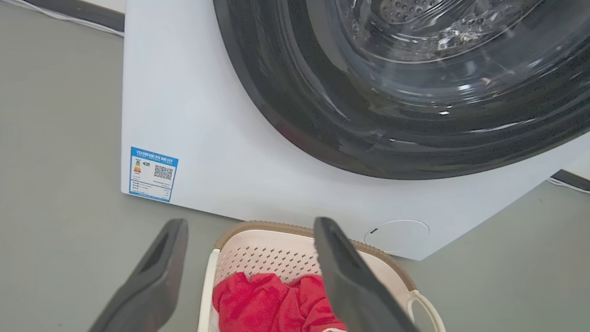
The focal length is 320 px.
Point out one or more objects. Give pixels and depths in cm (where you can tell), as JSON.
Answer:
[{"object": "basket", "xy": [266, 255], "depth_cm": 48.7}, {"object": "white cable", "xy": [7, 0]}]

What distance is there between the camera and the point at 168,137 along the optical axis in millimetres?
472

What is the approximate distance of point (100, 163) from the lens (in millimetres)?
555

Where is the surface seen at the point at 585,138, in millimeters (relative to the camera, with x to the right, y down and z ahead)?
(375, -35, 449)

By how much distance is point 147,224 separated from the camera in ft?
1.705

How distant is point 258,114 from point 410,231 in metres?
0.372

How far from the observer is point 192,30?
0.380 metres

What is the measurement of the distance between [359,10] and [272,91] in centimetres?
13.1

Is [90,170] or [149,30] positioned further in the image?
[90,170]

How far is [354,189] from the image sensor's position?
0.541 meters

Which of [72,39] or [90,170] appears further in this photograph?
[72,39]

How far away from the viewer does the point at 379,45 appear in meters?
0.412

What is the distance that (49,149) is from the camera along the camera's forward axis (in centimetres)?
52.3

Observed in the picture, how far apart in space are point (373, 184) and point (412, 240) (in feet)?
0.621

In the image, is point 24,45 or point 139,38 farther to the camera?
point 24,45

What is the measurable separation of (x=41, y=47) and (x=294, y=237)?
72.4cm

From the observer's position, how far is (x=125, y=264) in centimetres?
45.3

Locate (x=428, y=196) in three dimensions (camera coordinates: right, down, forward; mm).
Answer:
(217, 51, 547)
